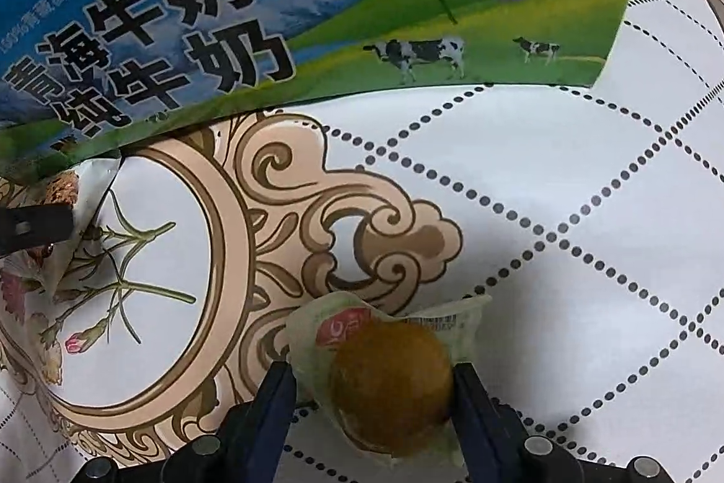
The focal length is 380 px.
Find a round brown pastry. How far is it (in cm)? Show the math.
Position in the image: (392, 371)
Edge pixels: (330, 385), (452, 392)
Apparent size = √((452 - 330)² + (392 - 385)²) = 122 px
Real size ≈ 3.3 cm
Depth = focal length × real size / apparent size = 380 × 3.3 / 122 = 10.3 cm
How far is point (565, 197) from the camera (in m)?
0.12
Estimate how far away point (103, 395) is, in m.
0.17
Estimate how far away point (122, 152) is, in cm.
17.4
